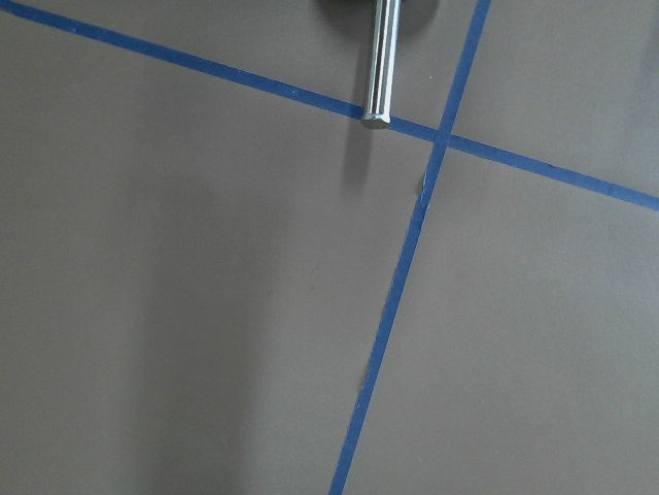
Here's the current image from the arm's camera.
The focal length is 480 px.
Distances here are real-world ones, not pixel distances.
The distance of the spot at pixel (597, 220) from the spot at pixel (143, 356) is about 0.368 metres.
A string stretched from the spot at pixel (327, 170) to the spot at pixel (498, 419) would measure 0.237 metres.
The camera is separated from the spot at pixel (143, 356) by 0.363 metres.
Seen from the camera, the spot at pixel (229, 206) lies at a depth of 0.362 metres.
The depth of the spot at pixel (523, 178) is 0.371 metres.
